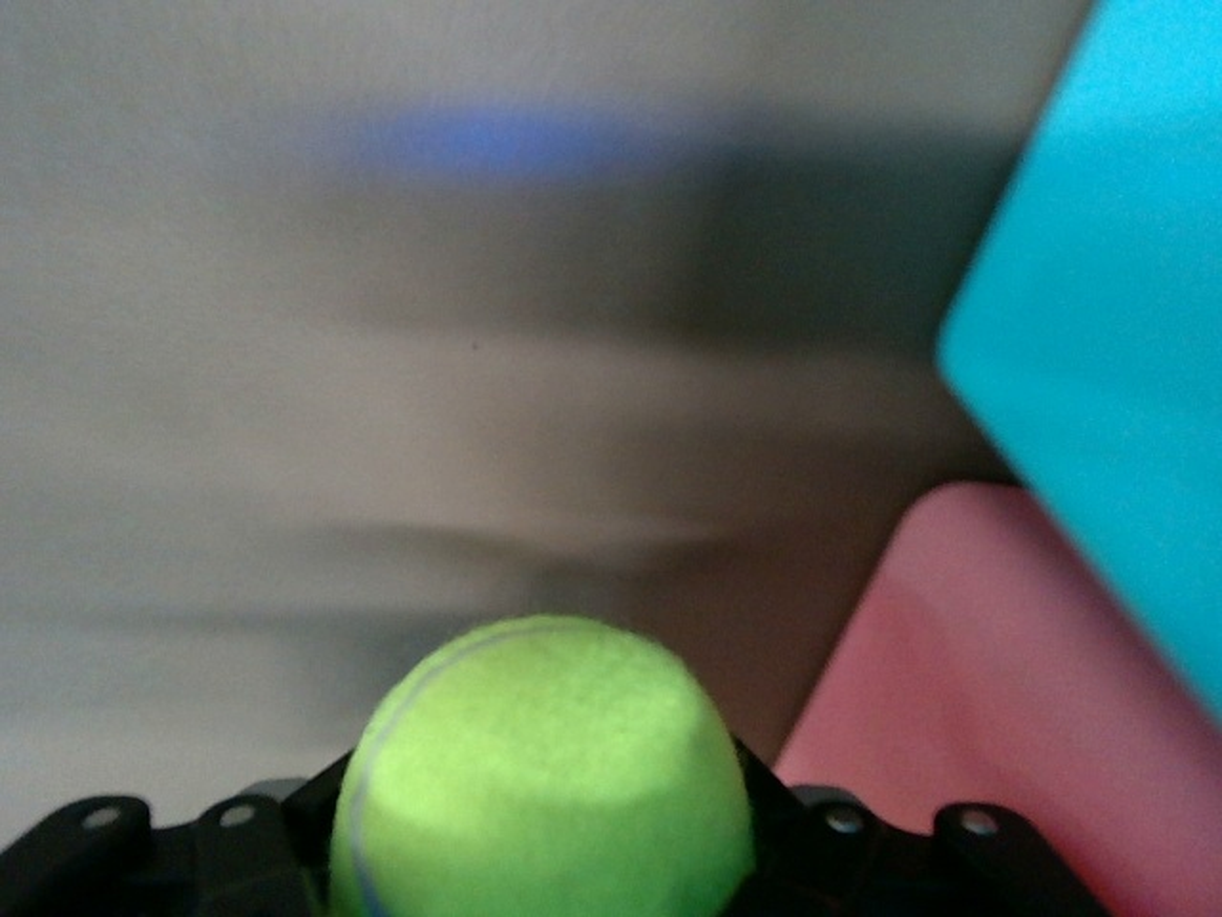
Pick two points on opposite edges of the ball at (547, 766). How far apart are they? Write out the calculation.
True size ~ 5.7 cm
Endpoints: (350, 766), (737, 766)
Apparent size = 737 - 350 = 387 px
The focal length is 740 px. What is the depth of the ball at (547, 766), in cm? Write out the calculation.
Distance from the camera = focal length * true size / apparent size = 740 * 5.7 / 387 = 10.9 cm
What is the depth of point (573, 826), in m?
0.10
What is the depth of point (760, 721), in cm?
19.1
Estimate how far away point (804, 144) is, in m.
0.11
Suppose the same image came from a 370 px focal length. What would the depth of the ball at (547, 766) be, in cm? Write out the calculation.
Distance from the camera = focal length * true size / apparent size = 370 * 5.7 / 387 = 5.4 cm
